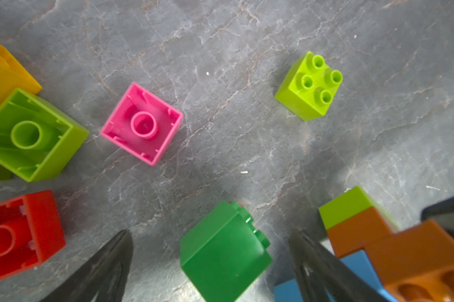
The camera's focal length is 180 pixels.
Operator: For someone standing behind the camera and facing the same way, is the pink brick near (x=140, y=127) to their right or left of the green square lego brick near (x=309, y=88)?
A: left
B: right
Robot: A
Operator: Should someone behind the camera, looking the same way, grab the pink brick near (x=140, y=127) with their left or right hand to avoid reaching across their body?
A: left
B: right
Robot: A
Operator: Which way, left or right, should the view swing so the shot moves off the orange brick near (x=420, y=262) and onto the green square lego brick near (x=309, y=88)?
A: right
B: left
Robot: B
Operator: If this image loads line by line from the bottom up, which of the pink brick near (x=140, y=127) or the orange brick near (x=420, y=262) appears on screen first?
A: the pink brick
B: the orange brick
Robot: B
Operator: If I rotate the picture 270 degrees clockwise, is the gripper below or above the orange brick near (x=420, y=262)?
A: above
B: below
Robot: B
